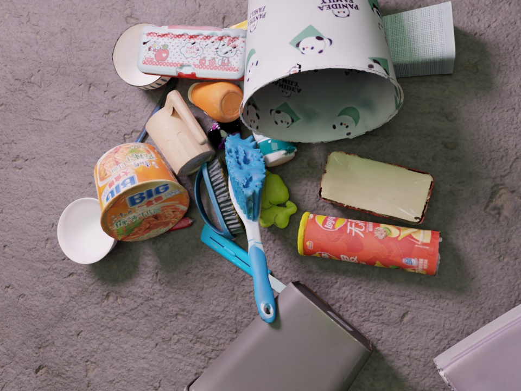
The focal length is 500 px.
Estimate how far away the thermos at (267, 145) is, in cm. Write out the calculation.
Edge pixels: (231, 26), (285, 163)
True size across the view: about 24.9 cm
Size in pixels = sqrt((285 - 231)^2 + (163 - 26)^2) = 147 px
Distance from the camera = focal length * true size / size in pixels = 500 * 24.9 / 147 = 84.7 cm
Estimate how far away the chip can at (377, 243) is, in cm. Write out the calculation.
Edge pixels: (298, 231), (439, 254)
True size across the view: about 22.7 cm
Size in pixels = sqrt((439 - 298)^2 + (254 - 231)^2) = 143 px
Distance from the camera = focal length * true size / size in pixels = 500 * 22.7 / 143 = 79.4 cm
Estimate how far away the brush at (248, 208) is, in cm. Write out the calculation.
Edge pixels: (239, 135), (264, 321)
True size across the view: about 28.6 cm
Size in pixels = sqrt((264 - 239)^2 + (321 - 135)^2) = 188 px
Distance from the camera = focal length * true size / size in pixels = 500 * 28.6 / 188 = 76.1 cm
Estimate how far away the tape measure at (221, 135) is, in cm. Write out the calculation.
Edge pixels: (212, 145), (239, 120)
True size across the view: about 6.5 cm
Size in pixels = sqrt((239 - 212)^2 + (145 - 120)^2) = 37 px
Distance from the camera = focal length * true size / size in pixels = 500 * 6.5 / 37 = 87.8 cm
